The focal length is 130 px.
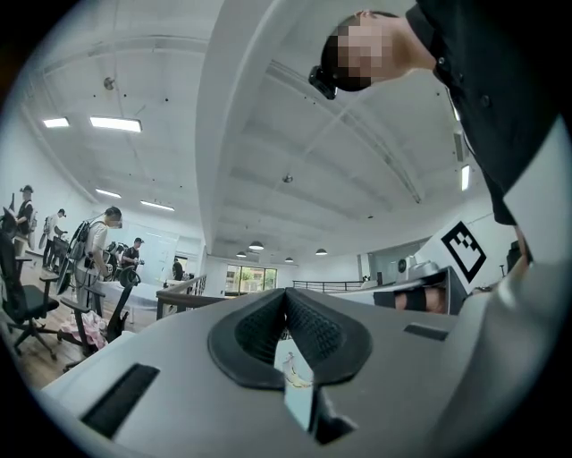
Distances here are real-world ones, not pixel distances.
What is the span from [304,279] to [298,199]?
4682 mm

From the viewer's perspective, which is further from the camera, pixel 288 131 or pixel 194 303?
pixel 288 131

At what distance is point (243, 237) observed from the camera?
7.077 metres

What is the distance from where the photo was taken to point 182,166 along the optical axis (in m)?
2.909

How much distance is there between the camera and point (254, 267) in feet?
22.832

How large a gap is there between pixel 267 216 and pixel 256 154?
271.7cm

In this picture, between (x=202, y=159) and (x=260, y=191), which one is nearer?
(x=202, y=159)

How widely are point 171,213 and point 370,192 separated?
7009mm

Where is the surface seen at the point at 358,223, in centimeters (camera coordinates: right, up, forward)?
(332.7, 17.3, 569.8)

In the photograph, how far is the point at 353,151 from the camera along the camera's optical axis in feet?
8.125

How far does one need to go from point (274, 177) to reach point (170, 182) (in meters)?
3.375

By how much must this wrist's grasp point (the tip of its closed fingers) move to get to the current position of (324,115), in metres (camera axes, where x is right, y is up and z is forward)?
(0.655, 1.928, 1.744)

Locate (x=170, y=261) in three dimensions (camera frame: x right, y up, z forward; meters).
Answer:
(-3.976, -1.200, 3.769)

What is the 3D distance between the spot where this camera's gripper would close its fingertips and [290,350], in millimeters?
892

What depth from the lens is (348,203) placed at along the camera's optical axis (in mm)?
4496

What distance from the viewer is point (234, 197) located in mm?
4310

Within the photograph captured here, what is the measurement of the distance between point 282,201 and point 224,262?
454.2cm

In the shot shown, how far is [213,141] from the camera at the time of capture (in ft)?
3.042

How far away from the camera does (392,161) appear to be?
7.472 ft

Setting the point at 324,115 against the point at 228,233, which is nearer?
the point at 324,115

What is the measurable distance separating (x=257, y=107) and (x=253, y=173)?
1.714 meters

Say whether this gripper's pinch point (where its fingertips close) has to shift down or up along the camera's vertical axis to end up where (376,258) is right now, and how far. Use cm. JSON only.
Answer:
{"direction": "down", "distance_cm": 157.6}

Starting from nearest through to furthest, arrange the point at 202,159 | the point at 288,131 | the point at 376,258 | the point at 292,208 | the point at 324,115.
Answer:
the point at 202,159 < the point at 324,115 < the point at 288,131 < the point at 292,208 < the point at 376,258

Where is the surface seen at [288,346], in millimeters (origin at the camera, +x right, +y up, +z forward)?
(18, -770, 703)

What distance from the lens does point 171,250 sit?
389.3 centimetres

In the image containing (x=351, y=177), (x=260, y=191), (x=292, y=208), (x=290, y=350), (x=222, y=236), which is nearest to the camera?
(x=290, y=350)

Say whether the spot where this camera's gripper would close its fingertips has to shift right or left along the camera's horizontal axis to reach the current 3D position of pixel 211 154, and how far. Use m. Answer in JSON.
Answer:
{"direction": "left", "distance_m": 0.677}
